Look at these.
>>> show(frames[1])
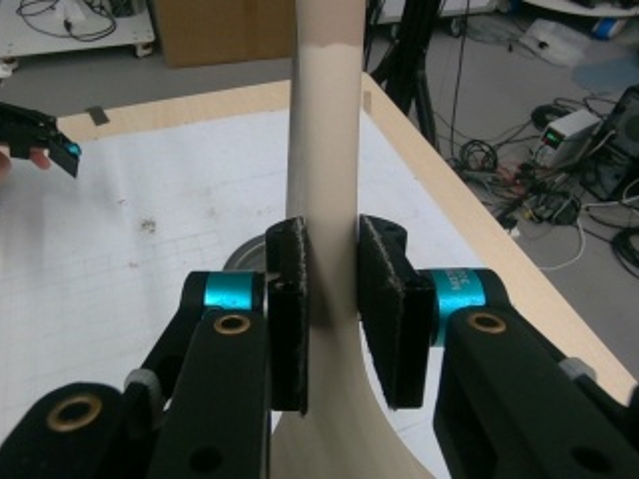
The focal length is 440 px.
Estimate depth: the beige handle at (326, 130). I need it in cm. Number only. 9.9
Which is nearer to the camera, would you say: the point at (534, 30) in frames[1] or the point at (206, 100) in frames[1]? point at (206, 100) in frames[1]
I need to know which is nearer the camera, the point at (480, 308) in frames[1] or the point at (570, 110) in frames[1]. point at (480, 308) in frames[1]
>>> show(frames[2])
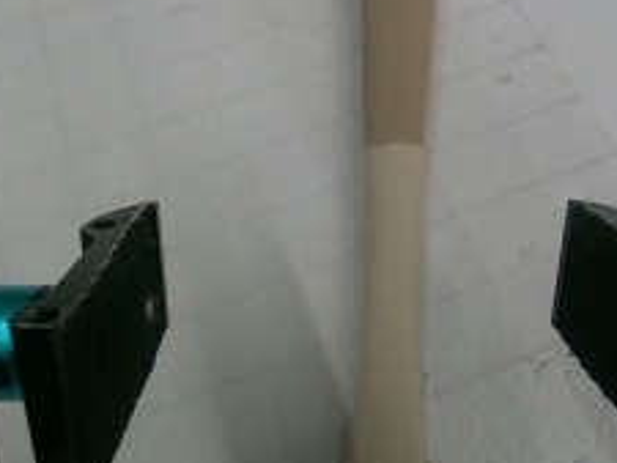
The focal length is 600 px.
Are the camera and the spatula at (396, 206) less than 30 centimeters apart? yes
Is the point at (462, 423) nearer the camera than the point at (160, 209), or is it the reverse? point at (462, 423)
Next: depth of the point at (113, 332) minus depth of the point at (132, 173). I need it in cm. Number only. -8.6
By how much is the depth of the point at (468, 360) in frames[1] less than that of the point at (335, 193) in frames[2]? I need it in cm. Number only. 9.5
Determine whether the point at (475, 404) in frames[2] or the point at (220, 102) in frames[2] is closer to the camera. point at (475, 404) in frames[2]
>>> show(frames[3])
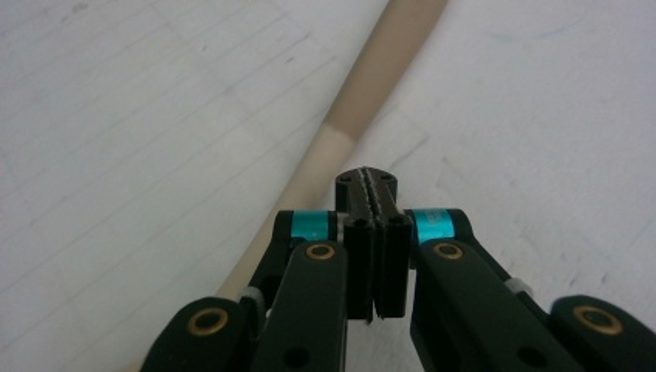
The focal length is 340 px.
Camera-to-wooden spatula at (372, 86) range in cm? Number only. 14.5
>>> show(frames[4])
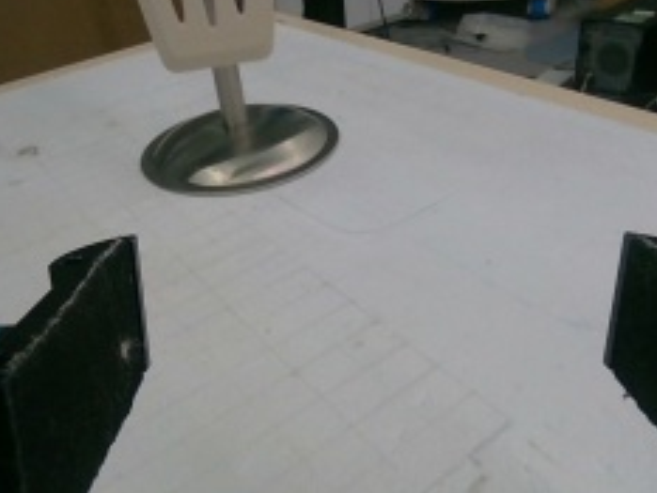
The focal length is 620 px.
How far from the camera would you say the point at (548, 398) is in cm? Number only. 24.0
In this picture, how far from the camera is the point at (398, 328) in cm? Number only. 28.0
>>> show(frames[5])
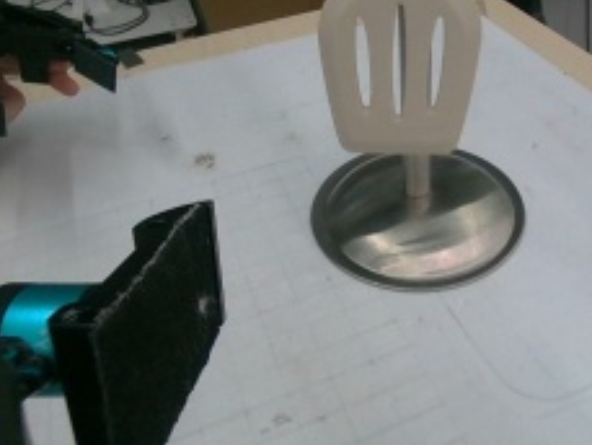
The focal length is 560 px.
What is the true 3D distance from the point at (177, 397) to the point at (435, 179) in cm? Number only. 33.5
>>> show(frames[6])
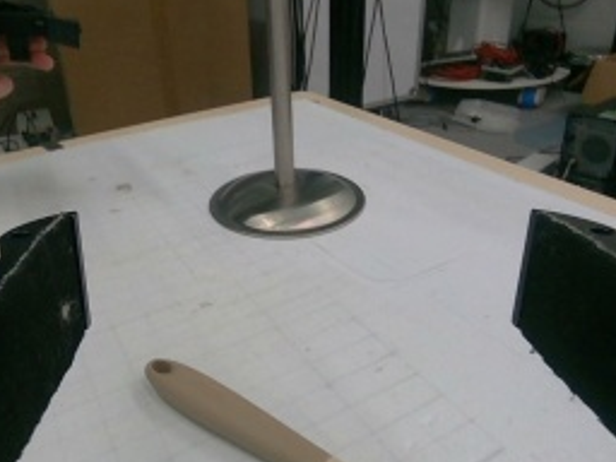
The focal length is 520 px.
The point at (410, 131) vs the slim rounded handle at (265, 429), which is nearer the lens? slim rounded handle at (265, 429)
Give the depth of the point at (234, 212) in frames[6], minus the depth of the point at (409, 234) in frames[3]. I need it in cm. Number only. 40.1
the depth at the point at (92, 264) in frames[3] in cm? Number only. 12.3
